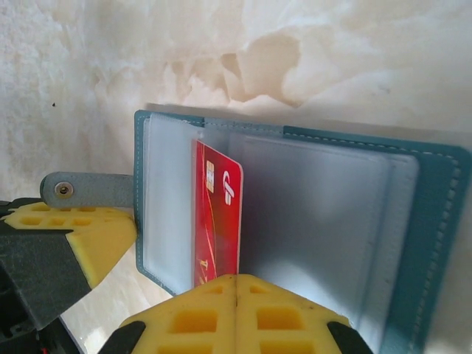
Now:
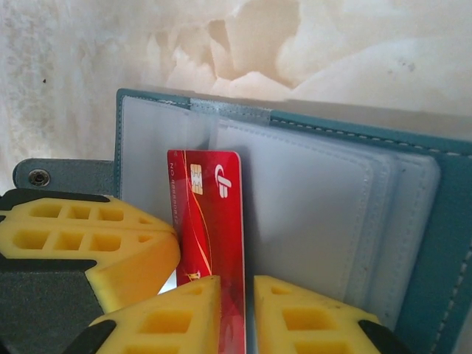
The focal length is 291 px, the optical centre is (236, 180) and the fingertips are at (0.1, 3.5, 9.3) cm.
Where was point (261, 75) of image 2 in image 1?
[269, 97]
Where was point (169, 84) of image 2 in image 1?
[185, 106]
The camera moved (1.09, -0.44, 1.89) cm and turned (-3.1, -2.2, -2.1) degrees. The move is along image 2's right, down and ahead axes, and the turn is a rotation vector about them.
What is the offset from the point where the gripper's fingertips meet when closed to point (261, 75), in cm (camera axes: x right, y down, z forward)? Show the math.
Match in image 1: (269, 97)
Lens distortion: small
With the camera's turn undone = (269, 97) rotated by (3.1, 2.2, 2.1) degrees = (284, 81)
Disparity in x = 284 - 261 = 23 px
Pixels from centre = 284 - 236 = 48 px
Depth = (focal length × move right - pixels from centre × move ahead) / disparity = (291 × 1.09 - 48 × 1.89) / 23 = (317.19 - 90.72) / 23 = 226.47 / 23 = 9.8 cm
Right of the camera = (x - centre x) × depth / focal length = (261 - 236) × 9.8 / 291 = 0.8 cm
Down from the camera = (y - centre y) × depth / focal length = (75 - 180) × 9.8 / 291 = -3.5 cm
Offset = (right, down, depth) - fingertips = (0.8, -3.5, 9.8) - (0.1, 3.5, 9.3) = (0.7, -7.0, 0.5) cm
Would the fingertips close on that exact spot? no
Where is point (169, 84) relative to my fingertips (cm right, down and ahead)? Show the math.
Match in image 1: (185, 106)
Lens distortion: small
With the camera's turn undone = (185, 106) rotated by (3.1, 2.2, 2.1) degrees = (199, 88)
Disparity in x = 199 - 169 = 30 px
Pixels from centre = 199 - 236 = -37 px
Depth = (focal length × move right - pixels from centre × move ahead) / disparity = (291 × 1.09 - (-37) × 1.89) / 30 = (317.19 - (-69.93)) / 30 = 387.12 / 30 = 12.9 cm
Right of the camera = (x - centre x) × depth / focal length = (169 - 236) × 12.9 / 291 = -3.0 cm
Down from the camera = (y - centre y) × depth / focal length = (84 - 180) × 12.9 / 291 = -4.3 cm
Offset = (right, down, depth) - fingertips = (-3.0, -4.3, 12.9) - (0.1, 3.5, 9.3) = (-3.1, -7.8, 3.6) cm
Would the fingertips close on that exact spot? no
